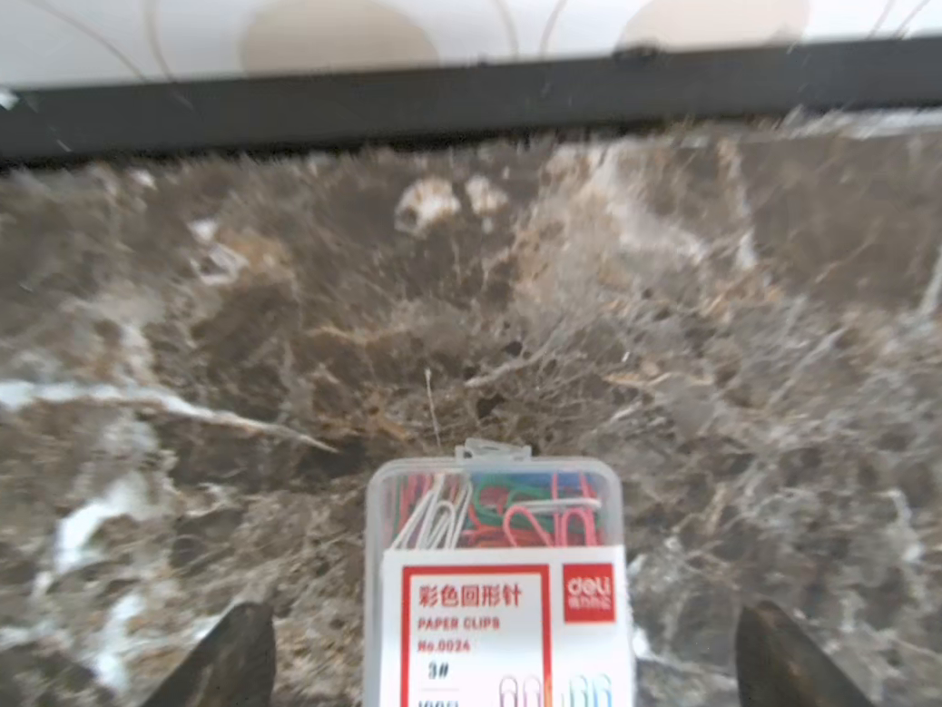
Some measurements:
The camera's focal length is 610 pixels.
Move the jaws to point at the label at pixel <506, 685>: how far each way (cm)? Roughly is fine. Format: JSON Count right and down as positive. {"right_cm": 0, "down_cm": 3}
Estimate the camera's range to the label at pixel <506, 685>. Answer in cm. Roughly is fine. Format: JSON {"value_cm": 12}
